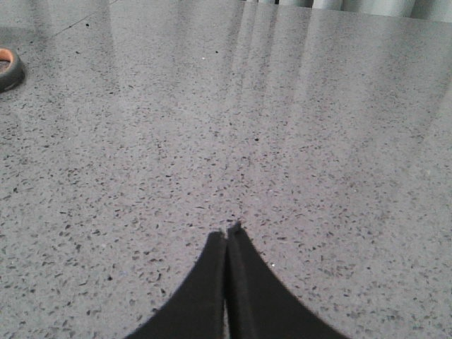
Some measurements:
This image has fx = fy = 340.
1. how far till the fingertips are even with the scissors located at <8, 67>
Estimated 203 millimetres.
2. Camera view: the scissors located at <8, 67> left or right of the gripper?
My answer: left.
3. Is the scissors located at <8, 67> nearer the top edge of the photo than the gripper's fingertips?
Yes.
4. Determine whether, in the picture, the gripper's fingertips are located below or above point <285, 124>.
In the picture, the gripper's fingertips are below point <285, 124>.
